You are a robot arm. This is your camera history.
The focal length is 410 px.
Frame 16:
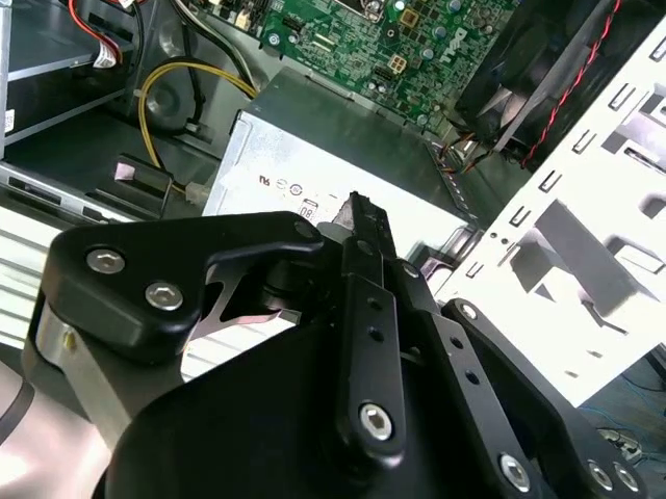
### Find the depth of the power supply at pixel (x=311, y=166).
approx. 8.4 inches

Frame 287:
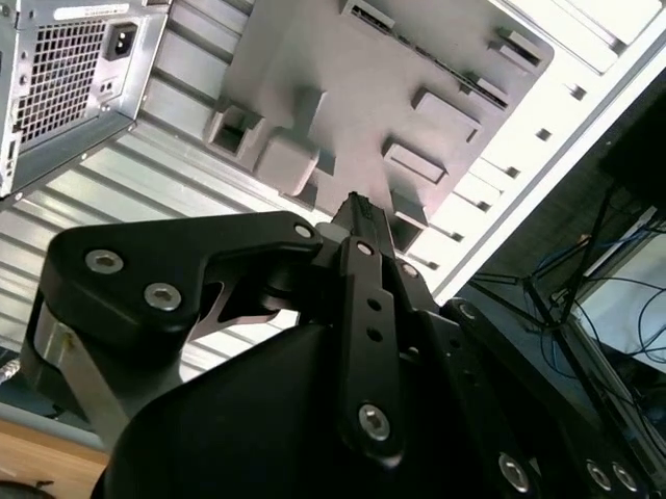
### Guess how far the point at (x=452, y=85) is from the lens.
approx. 12.8 inches

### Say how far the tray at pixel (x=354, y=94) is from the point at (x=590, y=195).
approx. 45.9 inches

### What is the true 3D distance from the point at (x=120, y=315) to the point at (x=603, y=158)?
approx. 54.3 inches

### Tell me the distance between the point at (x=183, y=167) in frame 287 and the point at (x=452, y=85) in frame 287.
approx. 9.6 inches

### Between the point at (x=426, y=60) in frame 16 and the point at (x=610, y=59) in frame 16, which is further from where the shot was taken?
the point at (x=426, y=60) in frame 16

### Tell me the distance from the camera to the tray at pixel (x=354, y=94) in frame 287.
approx. 13.1 inches

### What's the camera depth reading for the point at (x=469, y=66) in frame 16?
approx. 12.3 inches

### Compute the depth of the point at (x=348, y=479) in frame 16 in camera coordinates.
approx. 2.4 inches

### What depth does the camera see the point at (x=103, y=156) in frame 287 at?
approx. 14.8 inches

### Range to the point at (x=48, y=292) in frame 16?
approx. 2.9 inches

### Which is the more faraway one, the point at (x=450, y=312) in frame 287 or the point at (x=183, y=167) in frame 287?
the point at (x=183, y=167) in frame 287

